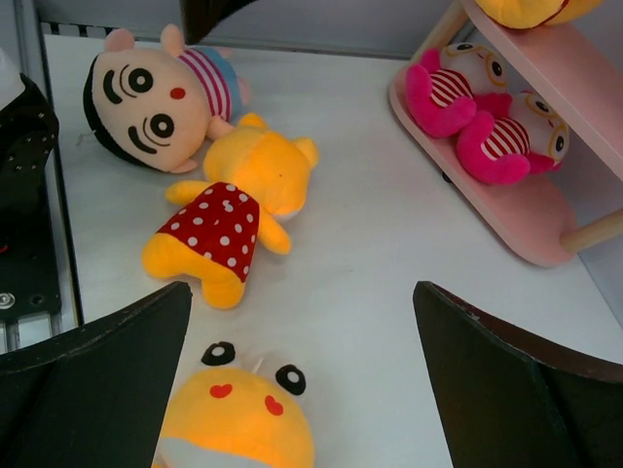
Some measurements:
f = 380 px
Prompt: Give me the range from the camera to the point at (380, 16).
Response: About 646 millimeters.

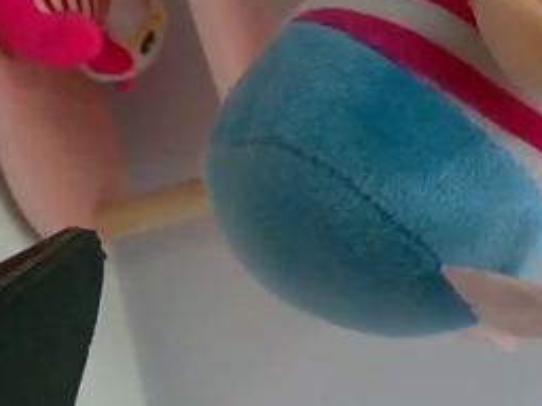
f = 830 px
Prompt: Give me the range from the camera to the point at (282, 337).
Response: About 770 millimeters.

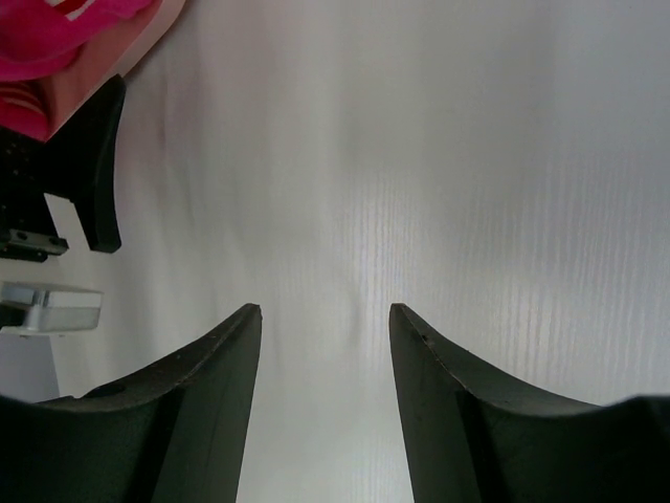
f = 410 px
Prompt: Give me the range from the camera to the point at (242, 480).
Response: About 386 millimeters.

